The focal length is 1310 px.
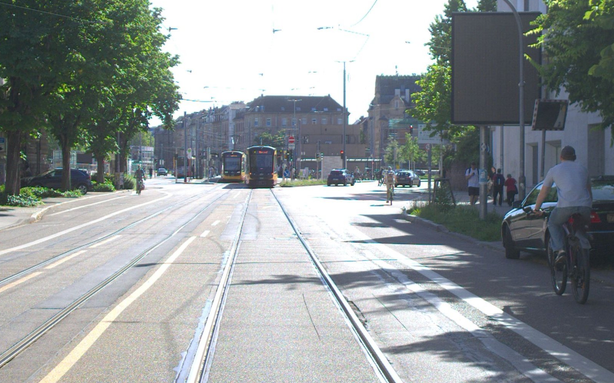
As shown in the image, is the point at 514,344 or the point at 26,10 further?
the point at 26,10

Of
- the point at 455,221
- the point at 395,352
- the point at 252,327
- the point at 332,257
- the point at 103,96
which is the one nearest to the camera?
the point at 395,352

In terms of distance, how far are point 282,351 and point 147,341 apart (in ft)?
4.25

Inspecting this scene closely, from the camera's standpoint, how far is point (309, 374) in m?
9.60

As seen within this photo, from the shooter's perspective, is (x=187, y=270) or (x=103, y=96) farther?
(x=103, y=96)

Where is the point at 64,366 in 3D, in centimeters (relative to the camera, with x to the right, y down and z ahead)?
(-184, 132, 995)

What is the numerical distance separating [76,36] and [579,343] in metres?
43.3

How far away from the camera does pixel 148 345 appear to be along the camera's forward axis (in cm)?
1104

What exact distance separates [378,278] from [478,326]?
561cm

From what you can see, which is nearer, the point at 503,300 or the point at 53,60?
the point at 503,300

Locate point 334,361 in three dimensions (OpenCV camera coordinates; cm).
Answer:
(21, 132, 1023)

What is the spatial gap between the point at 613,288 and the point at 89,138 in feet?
188

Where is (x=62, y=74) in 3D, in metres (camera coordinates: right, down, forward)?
(-10.79, -5.13, 57.64)

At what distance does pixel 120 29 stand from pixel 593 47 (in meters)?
29.3

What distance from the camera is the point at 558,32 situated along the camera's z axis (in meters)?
31.3

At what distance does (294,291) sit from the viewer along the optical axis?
1610 cm

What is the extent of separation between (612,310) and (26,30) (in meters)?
39.4

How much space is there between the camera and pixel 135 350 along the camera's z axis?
1091 cm

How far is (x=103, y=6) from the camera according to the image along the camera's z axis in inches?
2030

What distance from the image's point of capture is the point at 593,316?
13.6m

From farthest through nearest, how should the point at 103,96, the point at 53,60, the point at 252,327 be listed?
1. the point at 103,96
2. the point at 53,60
3. the point at 252,327

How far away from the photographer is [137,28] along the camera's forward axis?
182 ft

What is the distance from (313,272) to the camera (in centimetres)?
1902
